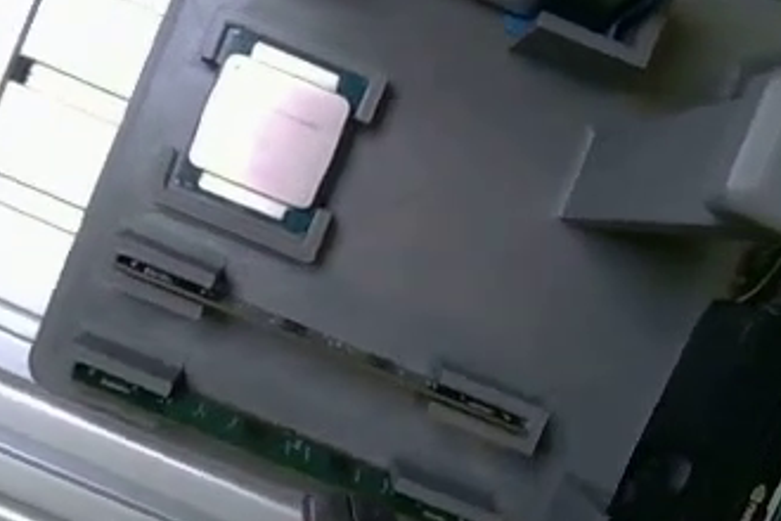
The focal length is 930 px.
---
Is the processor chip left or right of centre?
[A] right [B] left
B
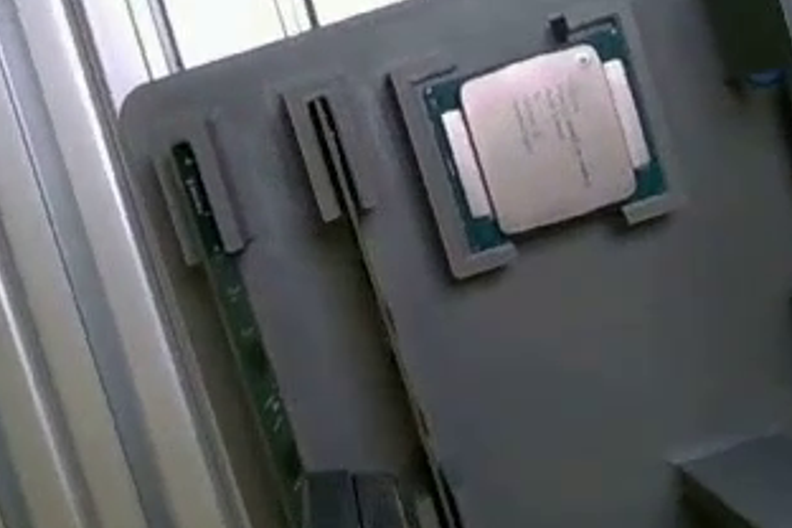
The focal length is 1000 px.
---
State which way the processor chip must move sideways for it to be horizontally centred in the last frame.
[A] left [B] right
A
